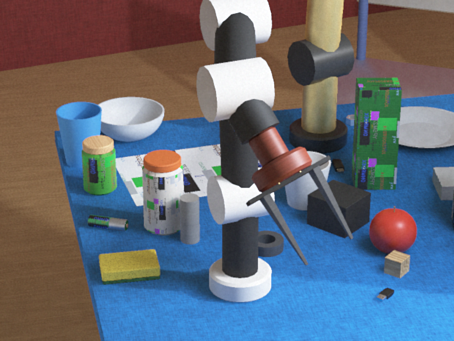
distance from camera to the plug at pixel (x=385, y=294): 1.97 meters
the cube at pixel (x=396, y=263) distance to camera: 2.02 meters
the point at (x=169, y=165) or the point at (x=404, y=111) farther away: The point at (x=404, y=111)
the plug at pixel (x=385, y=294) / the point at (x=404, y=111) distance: 0.72 meters
